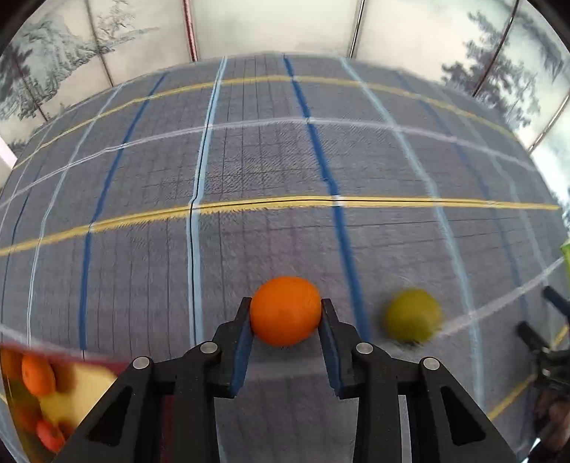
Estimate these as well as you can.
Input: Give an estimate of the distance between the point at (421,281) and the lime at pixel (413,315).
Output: I get 5.0 centimeters.
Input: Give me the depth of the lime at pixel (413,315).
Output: About 10.6 centimeters.
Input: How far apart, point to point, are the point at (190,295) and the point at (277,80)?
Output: Best guess: 28.0 centimeters.
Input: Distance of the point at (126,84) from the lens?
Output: About 28.6 centimeters.
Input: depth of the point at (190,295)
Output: Its depth is about 13.3 centimeters.
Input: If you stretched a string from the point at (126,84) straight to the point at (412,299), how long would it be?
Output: Straight line: 52.3 centimeters.
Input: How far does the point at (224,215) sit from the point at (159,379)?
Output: That's roughly 12.0 centimeters.
